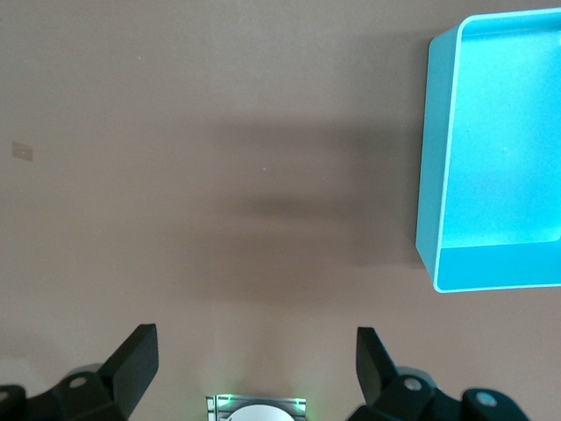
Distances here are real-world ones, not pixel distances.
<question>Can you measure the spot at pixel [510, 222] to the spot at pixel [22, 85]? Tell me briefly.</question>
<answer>Best guess: 28.8 inches.</answer>
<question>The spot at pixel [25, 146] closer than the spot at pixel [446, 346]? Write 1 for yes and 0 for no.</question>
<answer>1</answer>
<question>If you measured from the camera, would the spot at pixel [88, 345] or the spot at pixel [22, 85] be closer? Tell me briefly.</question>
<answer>Should be the spot at pixel [22, 85].</answer>
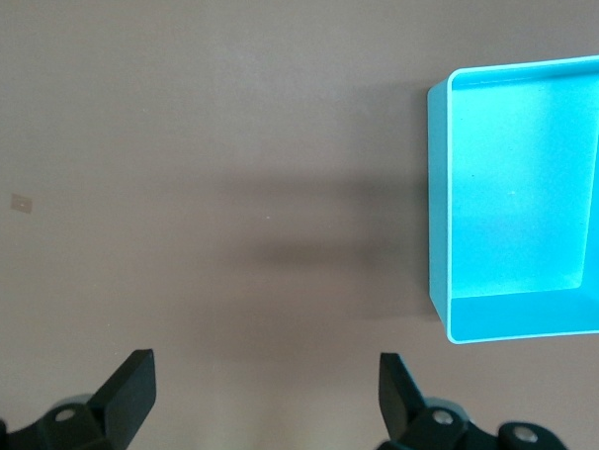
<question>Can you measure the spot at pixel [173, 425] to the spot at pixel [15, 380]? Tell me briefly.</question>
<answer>Best guess: 10.6 inches.</answer>
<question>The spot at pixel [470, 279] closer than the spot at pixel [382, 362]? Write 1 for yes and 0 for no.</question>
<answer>0</answer>
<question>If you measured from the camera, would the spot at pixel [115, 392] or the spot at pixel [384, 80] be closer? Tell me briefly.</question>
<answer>Should be the spot at pixel [115, 392].</answer>
